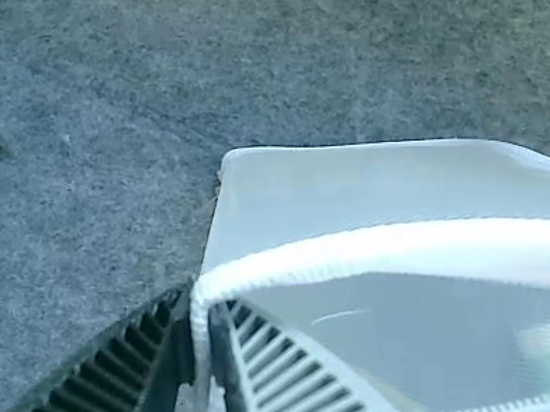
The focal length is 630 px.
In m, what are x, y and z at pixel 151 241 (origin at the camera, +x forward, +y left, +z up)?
(0.304, 0.060, -0.017)

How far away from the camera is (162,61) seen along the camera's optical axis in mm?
335

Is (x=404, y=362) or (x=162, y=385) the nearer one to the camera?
(x=162, y=385)

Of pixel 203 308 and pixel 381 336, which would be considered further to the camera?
pixel 381 336

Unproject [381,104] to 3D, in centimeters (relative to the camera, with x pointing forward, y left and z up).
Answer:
(33.2, -5.4, 5.2)

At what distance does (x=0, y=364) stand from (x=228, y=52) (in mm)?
193

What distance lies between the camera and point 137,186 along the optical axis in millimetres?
312

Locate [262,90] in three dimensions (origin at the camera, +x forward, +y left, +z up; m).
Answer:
(0.332, 0.007, 0.060)

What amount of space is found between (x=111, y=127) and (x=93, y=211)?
4.6cm

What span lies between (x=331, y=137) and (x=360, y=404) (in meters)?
0.236

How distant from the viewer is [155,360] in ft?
0.370

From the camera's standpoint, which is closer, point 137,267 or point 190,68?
point 137,267

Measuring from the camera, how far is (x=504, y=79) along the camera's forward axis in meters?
0.339

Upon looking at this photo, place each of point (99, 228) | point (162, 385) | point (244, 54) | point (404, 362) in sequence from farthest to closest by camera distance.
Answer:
point (244, 54)
point (99, 228)
point (404, 362)
point (162, 385)

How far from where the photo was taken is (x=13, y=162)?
31.3 centimetres

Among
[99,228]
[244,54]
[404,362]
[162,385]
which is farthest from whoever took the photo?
[244,54]

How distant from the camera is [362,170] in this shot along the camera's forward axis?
1.006ft

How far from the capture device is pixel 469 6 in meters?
0.353

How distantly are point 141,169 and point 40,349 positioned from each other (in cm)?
9.9

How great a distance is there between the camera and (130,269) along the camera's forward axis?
0.298 metres

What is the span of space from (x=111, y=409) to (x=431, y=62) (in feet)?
0.939

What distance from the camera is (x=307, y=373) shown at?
0.355ft

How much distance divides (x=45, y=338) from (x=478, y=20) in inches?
10.81
